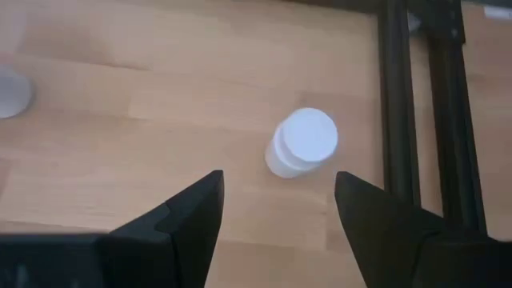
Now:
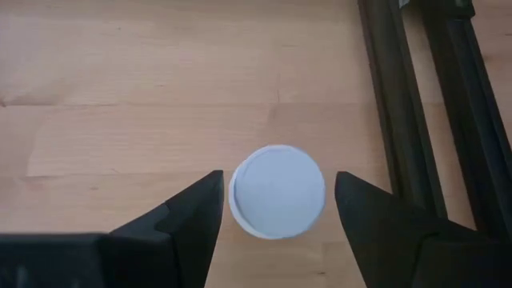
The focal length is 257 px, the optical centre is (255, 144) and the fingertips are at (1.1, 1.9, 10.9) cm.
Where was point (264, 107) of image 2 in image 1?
[295, 92]
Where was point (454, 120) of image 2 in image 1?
[438, 121]
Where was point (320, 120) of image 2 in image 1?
[336, 107]
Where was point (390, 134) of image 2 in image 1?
[387, 124]
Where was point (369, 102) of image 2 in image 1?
[375, 98]
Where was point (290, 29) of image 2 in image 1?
[321, 36]
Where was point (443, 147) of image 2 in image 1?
[426, 143]
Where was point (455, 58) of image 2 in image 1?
[445, 75]
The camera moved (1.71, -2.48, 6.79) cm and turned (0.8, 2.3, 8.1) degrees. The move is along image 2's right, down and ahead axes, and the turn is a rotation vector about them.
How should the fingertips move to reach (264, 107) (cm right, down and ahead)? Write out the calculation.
Same point in image 1: (295, 92)
Lens distortion: small
Corrected for the turn = (295, 92) rotated by (-0.8, -2.3, -8.1) degrees = (277, 92)
Parallax in y = 92 - 107 = -15 px
Pixels from centre = 92 - 144 = -52 px
Depth = (focal length * move down - pixels from centre * move ahead) / parallax = (257 * (-2.48) - (-52) * 6.79) / (-15) = (-637.36 - (-353.08)) / (-15) = -284.28 / (-15) = 19.0 cm
Right of the camera = (x - centre x) * depth / focal length = (264 - 255) * 19.0 / 257 = 0.7 cm
Down from the camera = (y - centre y) * depth / focal length = (107 - 144) * 19.0 / 257 = -2.7 cm
Offset = (right, down, depth) - fingertips = (0.7, -2.7, 19.0) - (1.1, 1.9, 10.9) = (-0.4, -4.6, 8.1) cm
Between the fingers? no
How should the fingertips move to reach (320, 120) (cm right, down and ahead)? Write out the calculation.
Same point in image 1: (336, 107)
Lens distortion: small
Corrected for the turn = (336, 107) rotated by (-0.8, -2.3, -8.1) degrees = (319, 101)
Parallax in y = 101 - 120 = -19 px
Pixels from centre = 101 - 144 = -43 px
Depth = (focal length * move down - pixels from centre * move ahead) / parallax = (257 * (-2.48) - (-43) * 6.79) / (-19) = (-637.36 - (-291.97)) / (-19) = -345.39 / (-19) = 18.2 cm
Right of the camera = (x - centre x) * depth / focal length = (320 - 255) * 18.2 / 257 = 4.6 cm
Down from the camera = (y - centre y) * depth / focal length = (120 - 144) * 18.2 / 257 = -1.7 cm
Offset = (right, down, depth) - fingertips = (4.6, -1.7, 18.2) - (1.1, 1.9, 10.9) = (3.5, -3.6, 7.3) cm
Between the fingers? no
